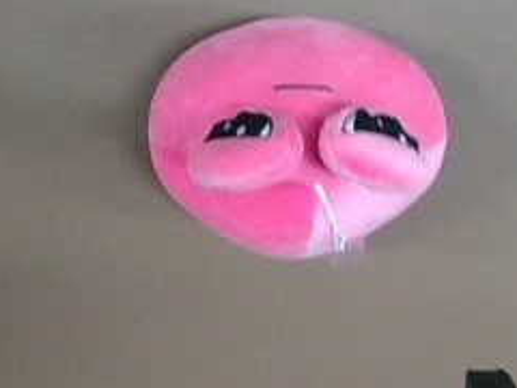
the pink toy at [298, 130] width across (cm)	19
